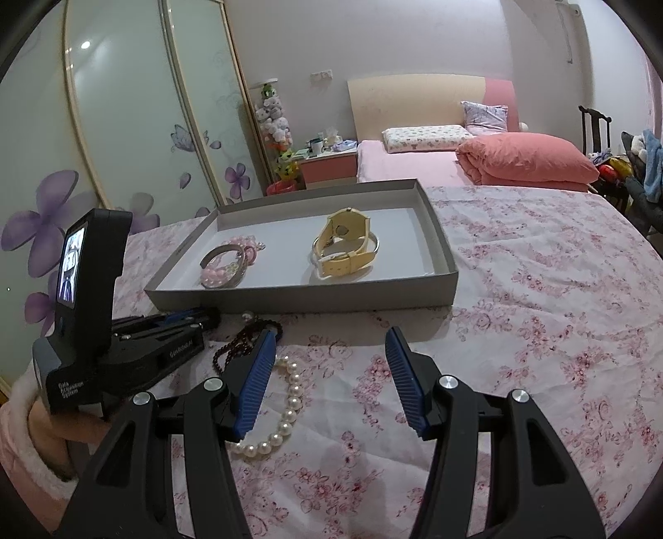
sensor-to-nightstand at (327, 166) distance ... 1.83 meters
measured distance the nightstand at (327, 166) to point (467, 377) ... 1.90 meters
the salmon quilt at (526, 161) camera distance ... 0.78 meters
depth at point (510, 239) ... 0.24 meters
